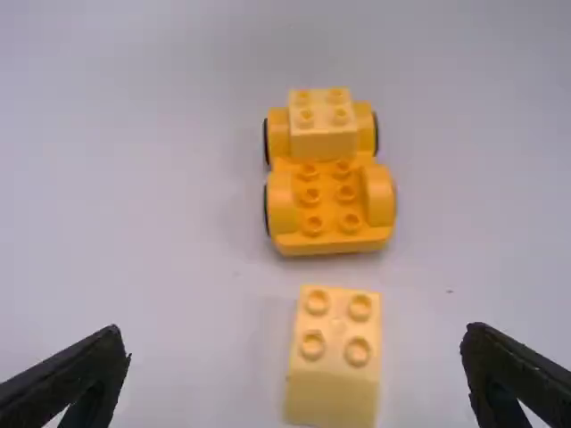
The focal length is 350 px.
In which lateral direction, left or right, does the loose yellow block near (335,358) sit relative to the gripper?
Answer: right
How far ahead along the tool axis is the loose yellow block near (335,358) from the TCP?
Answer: ~19 millimeters
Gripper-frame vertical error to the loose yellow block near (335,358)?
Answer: 26 millimeters down
